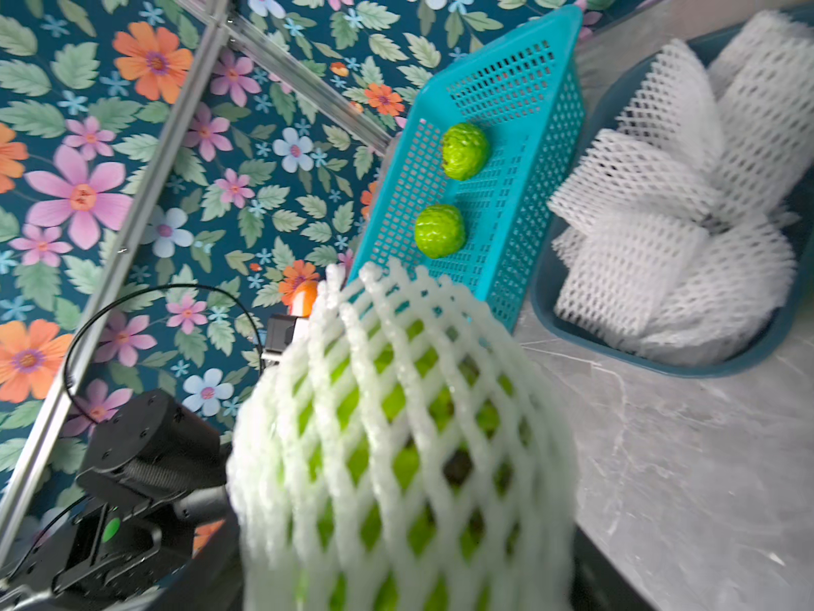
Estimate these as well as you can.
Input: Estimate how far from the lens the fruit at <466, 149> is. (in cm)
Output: 48.2
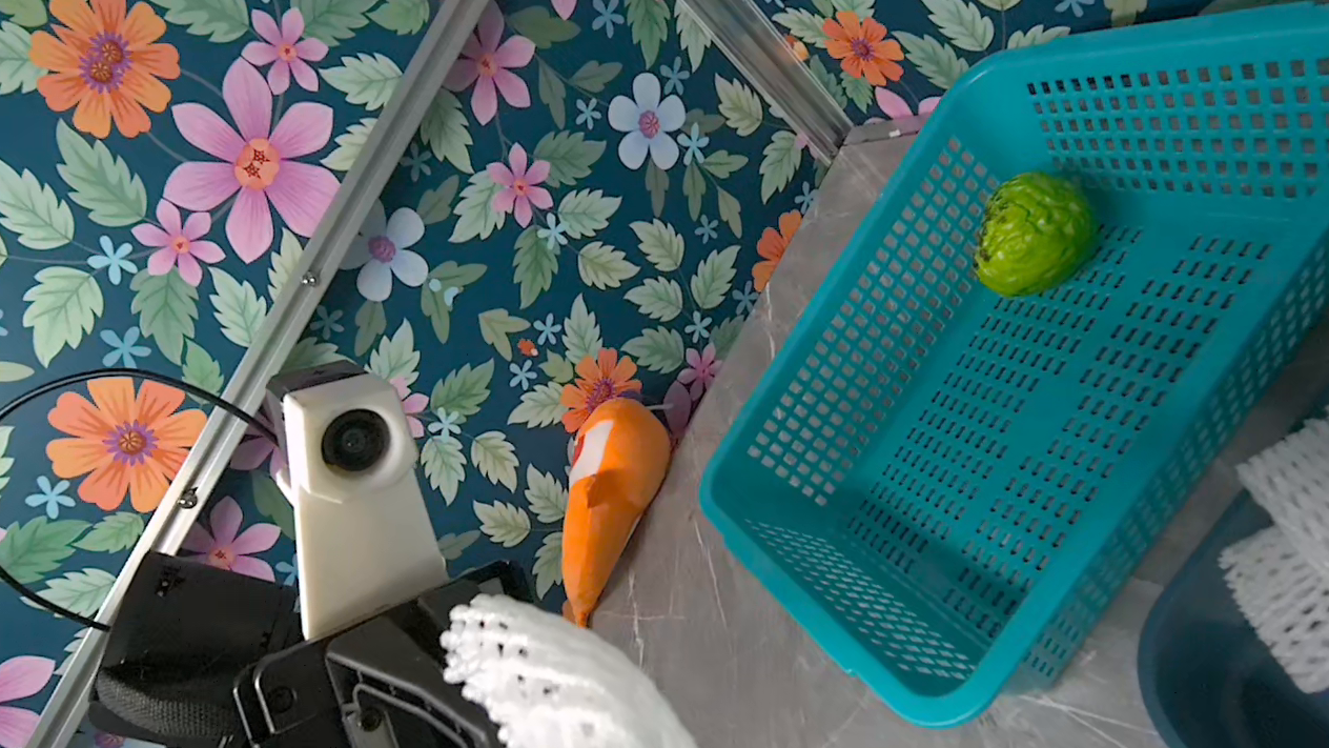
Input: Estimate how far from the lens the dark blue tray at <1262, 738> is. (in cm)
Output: 30.2
